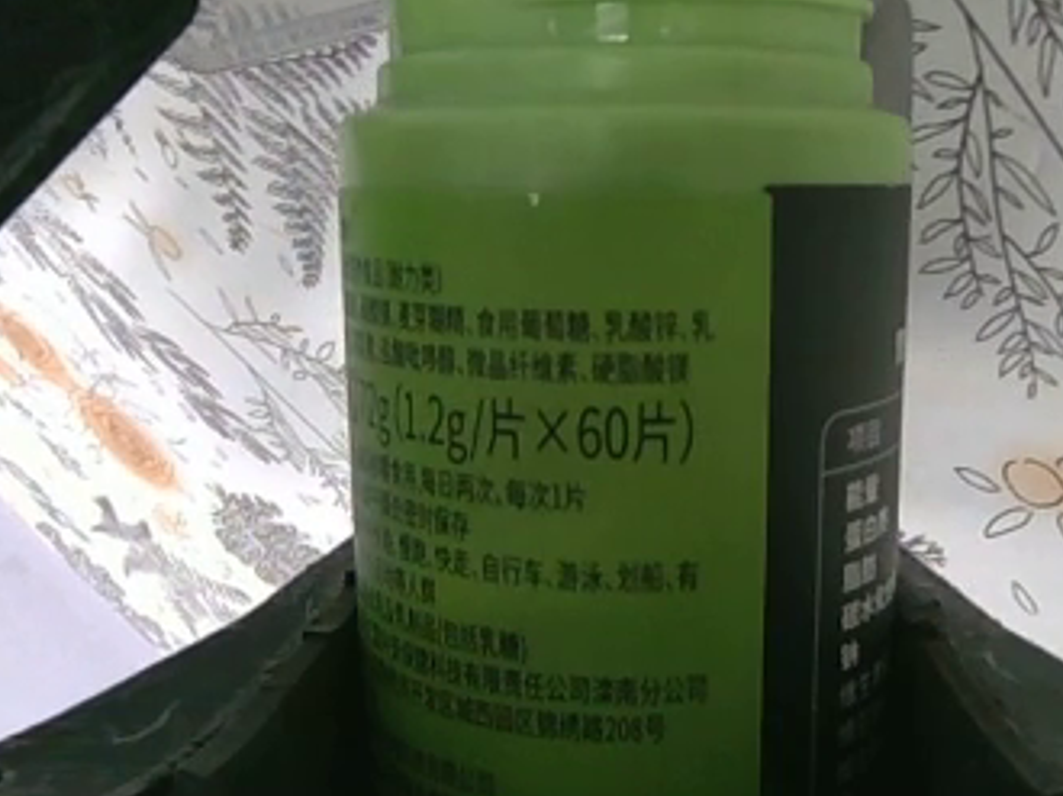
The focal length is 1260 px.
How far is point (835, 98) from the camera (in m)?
0.10
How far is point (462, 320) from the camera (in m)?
0.09
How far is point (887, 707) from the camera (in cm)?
10.6
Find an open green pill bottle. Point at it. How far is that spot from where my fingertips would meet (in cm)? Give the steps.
Where the fingertips would meet: pixel (629, 549), depth ≈ 14.9 cm
Open green pill bottle: pixel (610, 407), depth ≈ 9.0 cm
Ahead = object depth - fingertip depth = 9.0 - 14.9 = -5.9 cm
Right of the fingertips ≈ -0.1 cm
Down from the fingertips ≈ -1.8 cm
Distance = √(ahead² + right² + down²) = √((-5.9)² + (-0.1)² + (-1.8)²) = 6.2 cm
